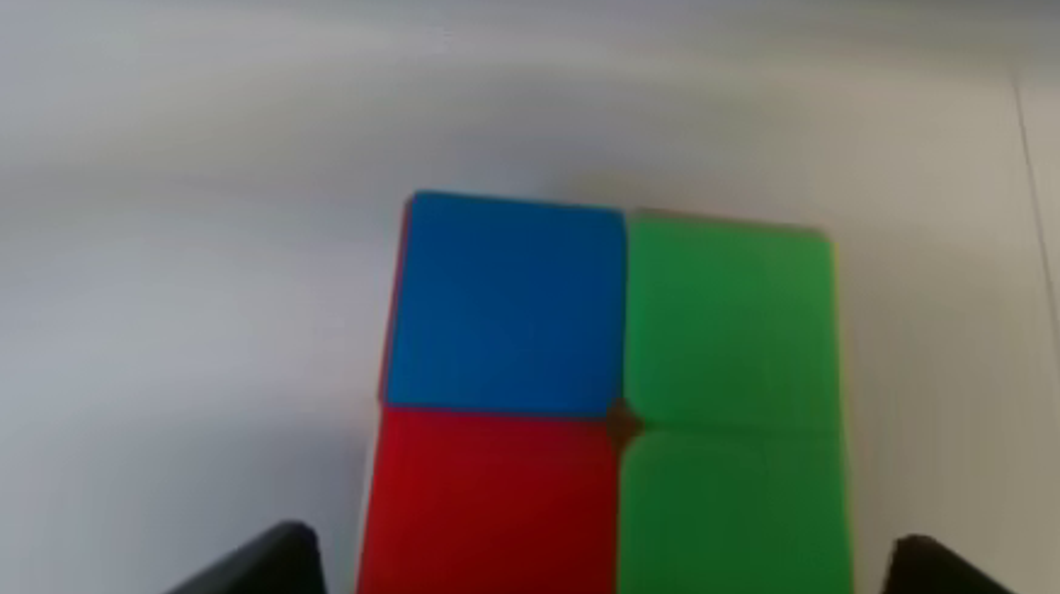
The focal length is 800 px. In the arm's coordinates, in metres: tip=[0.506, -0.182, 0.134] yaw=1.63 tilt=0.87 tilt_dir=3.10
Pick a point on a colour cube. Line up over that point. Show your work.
Colour cube: pixel (614, 437)
Going straight down, the gripper lands at: (604, 542)
Offset right in the picture ≈ -0.001 m
Offset up in the picture ≈ 0.010 m
Picture right, in the arm's axes = (cos(yaw), sin(yaw)) = (cos(1.63), sin(1.63)) = (-0.059, 0.998)
Picture up, in the arm's axes = (-sin(yaw), cos(yaw)) = (-0.998, -0.059)
Move = offset right × picture right + offset up × picture up = -0.001 × (-0.059, 0.998) + 0.010 × (-0.998, -0.059) = (-0.010, -0.002) m
New position = tip + move = (0.506, -0.182) + (-0.010, -0.002) = (0.496, -0.184) m
Distance to move = √((-0.010)² + (-0.002)²) = 0.010 m
Lined up before the move (within 0.02 m)? 0.010 < 0.02, so yes
